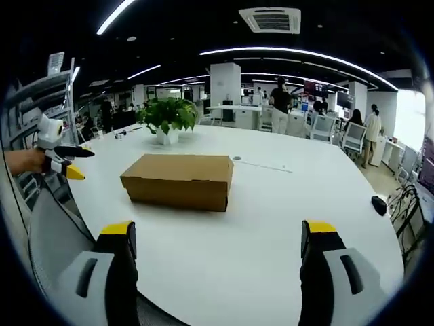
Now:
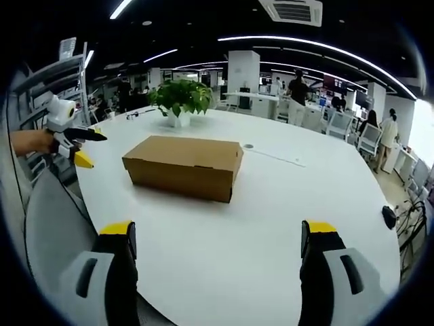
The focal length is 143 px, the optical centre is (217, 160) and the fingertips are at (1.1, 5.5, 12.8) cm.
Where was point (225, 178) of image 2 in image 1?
[221, 189]
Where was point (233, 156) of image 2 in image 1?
[225, 168]
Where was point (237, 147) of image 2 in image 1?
[227, 160]
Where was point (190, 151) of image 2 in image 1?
[184, 167]
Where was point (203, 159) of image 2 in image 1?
[198, 173]
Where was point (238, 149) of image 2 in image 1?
[228, 161]
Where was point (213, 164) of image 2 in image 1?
[209, 177]
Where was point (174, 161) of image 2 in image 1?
[171, 177]
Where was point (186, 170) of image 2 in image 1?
[184, 185]
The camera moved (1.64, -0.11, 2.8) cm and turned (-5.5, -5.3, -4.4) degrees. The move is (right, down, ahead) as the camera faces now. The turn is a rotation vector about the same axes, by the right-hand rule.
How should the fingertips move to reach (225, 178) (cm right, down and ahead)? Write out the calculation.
Same point in image 1: (221, 189)
Lens distortion: small
Without the rotation = (221, 189) rotated by (5.5, 5.3, 4.4) degrees = (232, 176)
Disparity in x = 232 - 225 = 7 px, too small to triangulate
Depth by eye ≈ 28.9 cm
Right of the camera = (x - centre x) · depth / focal length = (225 - 217) · 28.9 / 143 = 1.6 cm
Down from the camera = (y - centre y) · depth / focal length = (178 - 160) · 28.9 / 143 = 3.6 cm
Offset = (right, down, depth) - fingertips = (1.6, 3.6, 28.9) - (1.1, 5.5, 12.8) = (0.5, -1.9, 16.1) cm
Between the fingers? no
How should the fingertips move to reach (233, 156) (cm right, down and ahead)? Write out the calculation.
Same point in image 1: (225, 168)
Lens distortion: small
Without the rotation = (225, 168) rotated by (5.5, 5.3, 4.4) degrees = (238, 155)
Disparity in x = 238 - 233 = 5 px, too small to triangulate
Depth by eye ≈ 32.6 cm
Right of the camera = (x - centre x) · depth / focal length = (233 - 217) · 32.6 / 143 = 3.6 cm
Down from the camera = (y - centre y) · depth / focal length = (156 - 160) · 32.6 / 143 = -0.9 cm
Offset = (right, down, depth) - fingertips = (3.6, -0.9, 32.6) - (1.1, 5.5, 12.8) = (2.5, -6.4, 19.8) cm
Between the fingers? no
